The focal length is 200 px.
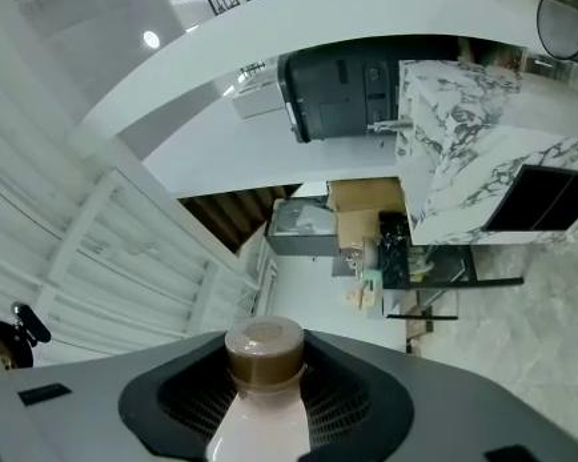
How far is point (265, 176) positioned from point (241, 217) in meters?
1.618

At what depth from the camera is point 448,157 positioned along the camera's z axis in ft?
1.199

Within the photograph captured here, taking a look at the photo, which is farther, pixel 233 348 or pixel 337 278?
pixel 337 278

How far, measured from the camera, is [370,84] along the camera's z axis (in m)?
0.870

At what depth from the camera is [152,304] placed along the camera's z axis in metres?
1.810

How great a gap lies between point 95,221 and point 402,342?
168.91 inches

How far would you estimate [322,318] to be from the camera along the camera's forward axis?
3.482 m

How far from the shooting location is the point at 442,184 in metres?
0.426

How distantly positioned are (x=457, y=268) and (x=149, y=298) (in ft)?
8.644

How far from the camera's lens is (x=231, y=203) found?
272.3 cm

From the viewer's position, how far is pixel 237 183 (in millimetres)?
1556

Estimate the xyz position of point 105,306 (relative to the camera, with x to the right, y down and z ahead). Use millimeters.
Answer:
(-1605, 674, 1321)

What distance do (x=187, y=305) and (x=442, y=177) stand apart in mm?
2718

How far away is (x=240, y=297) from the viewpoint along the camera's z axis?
339.4cm

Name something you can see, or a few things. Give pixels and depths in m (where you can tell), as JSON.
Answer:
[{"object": "counter", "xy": [504, 149]}, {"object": "bottle", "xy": [252, 449]}, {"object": "brown cap", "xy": [265, 353], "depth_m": 0.078}]

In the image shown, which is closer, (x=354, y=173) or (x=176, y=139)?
(x=354, y=173)

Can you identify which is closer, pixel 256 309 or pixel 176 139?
pixel 176 139

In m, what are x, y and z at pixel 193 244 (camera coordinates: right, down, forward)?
(-1.103, 0.155, 2.193)
